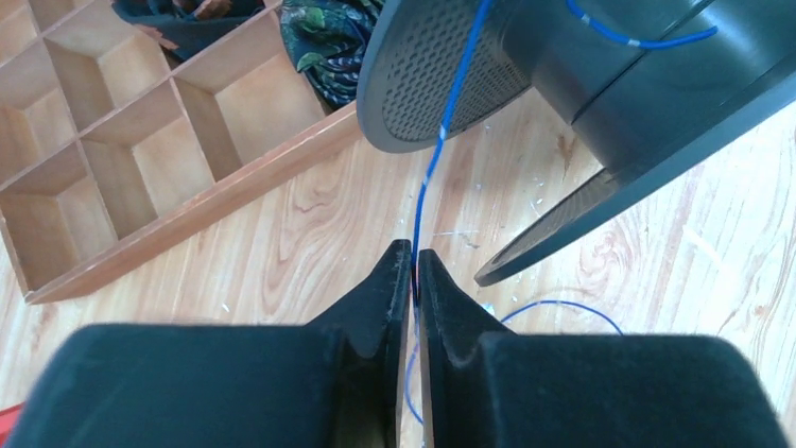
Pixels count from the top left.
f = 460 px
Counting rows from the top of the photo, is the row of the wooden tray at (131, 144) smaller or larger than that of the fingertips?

smaller

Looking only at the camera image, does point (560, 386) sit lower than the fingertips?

yes

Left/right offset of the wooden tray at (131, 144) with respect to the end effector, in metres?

left by 0.23 m

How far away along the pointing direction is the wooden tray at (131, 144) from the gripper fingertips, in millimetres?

176 mm

